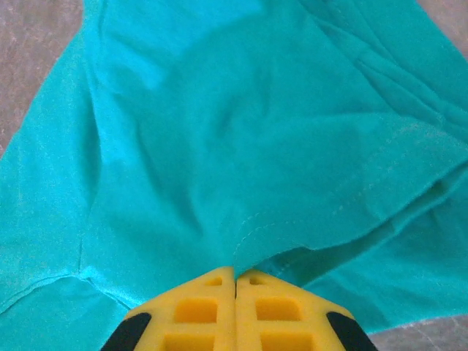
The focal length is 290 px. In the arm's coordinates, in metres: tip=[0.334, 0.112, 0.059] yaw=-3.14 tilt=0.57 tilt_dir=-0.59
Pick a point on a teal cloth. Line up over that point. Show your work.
Teal cloth: at (241, 241)
Going straight down, the gripper lands at: (259, 259)
Error right in the image ≈ -0.011 m
Error up in the image ≈ 0.003 m
Image right, in the arm's axes = (cos(yaw), sin(yaw)) = (cos(-3.14), sin(-3.14)) = (-1.000, -0.002)
Image up, in the arm's axes = (-sin(yaw), cos(yaw)) = (0.002, -1.000)
Move = error right × image right + error up × image up = -0.011 × (-1.000, -0.002) + 0.003 × (0.002, -1.000) = (0.011, -0.003) m
New position = tip + move = (0.334, 0.112) + (0.011, -0.003) = (0.345, 0.109) m
Length of the move = √(0.011² + (-0.003)²) = 0.011 m
Lined up already (within 0.02 m)? 0.011 < 0.02, so yes
